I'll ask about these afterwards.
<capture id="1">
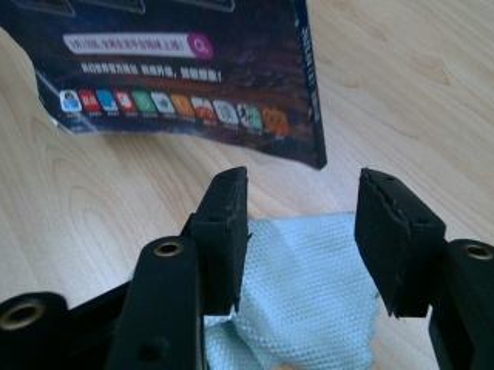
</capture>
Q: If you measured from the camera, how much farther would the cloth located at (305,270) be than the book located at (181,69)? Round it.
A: 4 centimeters
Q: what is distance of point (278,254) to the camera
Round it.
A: 21 centimeters
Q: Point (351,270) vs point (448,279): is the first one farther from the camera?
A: Yes
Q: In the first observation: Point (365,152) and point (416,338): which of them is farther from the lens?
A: Point (365,152)
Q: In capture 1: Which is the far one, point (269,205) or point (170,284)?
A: Point (269,205)
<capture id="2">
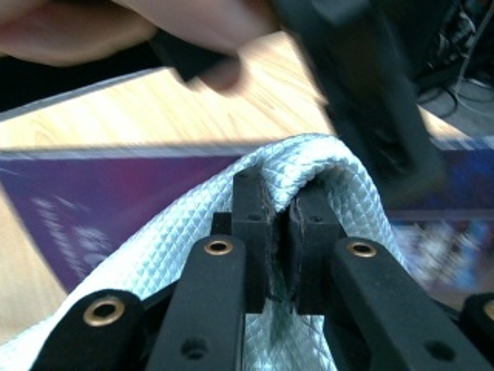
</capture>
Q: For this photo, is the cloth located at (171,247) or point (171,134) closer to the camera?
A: The cloth located at (171,247)
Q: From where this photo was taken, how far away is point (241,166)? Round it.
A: 10 centimeters
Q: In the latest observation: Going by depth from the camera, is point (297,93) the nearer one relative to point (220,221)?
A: No
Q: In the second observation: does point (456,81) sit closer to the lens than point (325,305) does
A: No
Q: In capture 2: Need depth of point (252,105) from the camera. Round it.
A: 47 centimeters
